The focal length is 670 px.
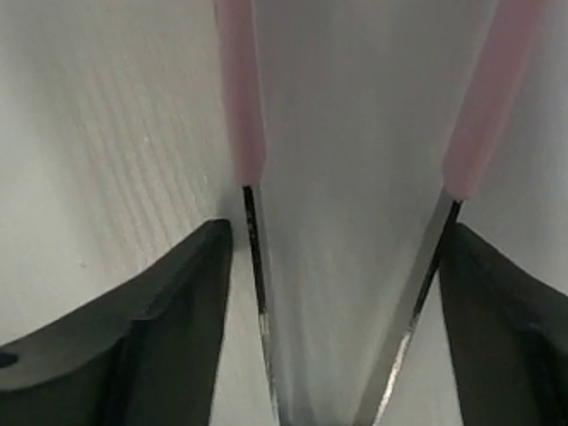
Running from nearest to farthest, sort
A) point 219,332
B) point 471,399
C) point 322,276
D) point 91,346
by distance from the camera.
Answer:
point 91,346
point 471,399
point 219,332
point 322,276

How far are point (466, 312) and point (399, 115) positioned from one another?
0.147 ft

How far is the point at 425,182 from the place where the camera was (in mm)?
143

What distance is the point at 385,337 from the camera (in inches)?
6.33

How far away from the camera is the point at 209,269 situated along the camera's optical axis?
0.122m

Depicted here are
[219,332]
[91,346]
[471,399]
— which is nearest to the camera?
[91,346]

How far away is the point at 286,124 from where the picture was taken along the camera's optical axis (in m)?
0.141

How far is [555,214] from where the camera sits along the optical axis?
5.66 inches

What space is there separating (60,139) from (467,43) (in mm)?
88

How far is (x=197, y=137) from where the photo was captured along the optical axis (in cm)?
14.4

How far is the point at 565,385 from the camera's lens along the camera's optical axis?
6.5 cm

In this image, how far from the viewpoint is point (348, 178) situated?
0.145 m

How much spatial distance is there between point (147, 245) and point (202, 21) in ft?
0.174

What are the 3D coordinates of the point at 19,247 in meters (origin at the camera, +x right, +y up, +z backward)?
(-0.060, -0.007, -0.159)

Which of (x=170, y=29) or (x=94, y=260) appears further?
(x=94, y=260)

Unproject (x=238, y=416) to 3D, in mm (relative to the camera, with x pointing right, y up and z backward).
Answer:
(-11, -51, -174)

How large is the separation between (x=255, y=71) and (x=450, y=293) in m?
0.059

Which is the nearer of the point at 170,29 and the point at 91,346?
the point at 91,346

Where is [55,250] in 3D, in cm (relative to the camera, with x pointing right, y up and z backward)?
(-5.2, -0.8, -15.9)

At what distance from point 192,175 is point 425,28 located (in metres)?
0.059

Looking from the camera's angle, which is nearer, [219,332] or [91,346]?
[91,346]

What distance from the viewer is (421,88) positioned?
0.135 meters

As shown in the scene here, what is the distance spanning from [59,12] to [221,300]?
0.066 meters
